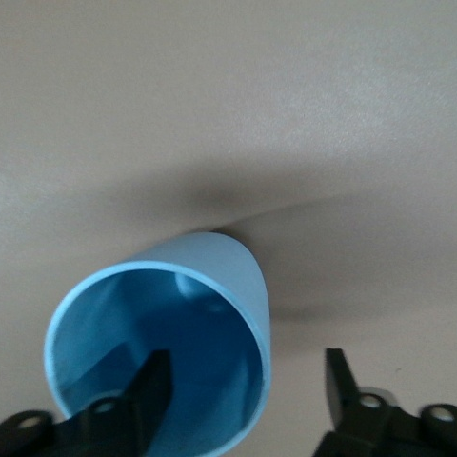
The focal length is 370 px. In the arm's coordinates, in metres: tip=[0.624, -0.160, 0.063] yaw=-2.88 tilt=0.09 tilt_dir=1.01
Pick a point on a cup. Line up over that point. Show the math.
Cup: at (214, 306)
Going straight down, the gripper lands at: (247, 364)
Error right in the image ~ -0.028 m
Error up in the image ~ 0.001 m
Image right, in the arm's axes = (cos(yaw), sin(yaw)) = (cos(-2.88), sin(-2.88)) = (-0.966, -0.259)
Image up, in the arm's axes = (-sin(yaw), cos(yaw)) = (0.259, -0.966)
Move = error right * image right + error up * image up = -0.028 * (-0.966, -0.259) + 0.001 * (0.259, -0.966) = (0.027, 0.006) m
New position = tip + move = (0.624, -0.160) + (0.027, 0.006) = (0.651, -0.154) m
Distance to move = sqrt(0.027**2 + 0.006**2) = 0.028 m
Lined up to begin with (within 0.02 m)? 0.028 >= 0.02, so no
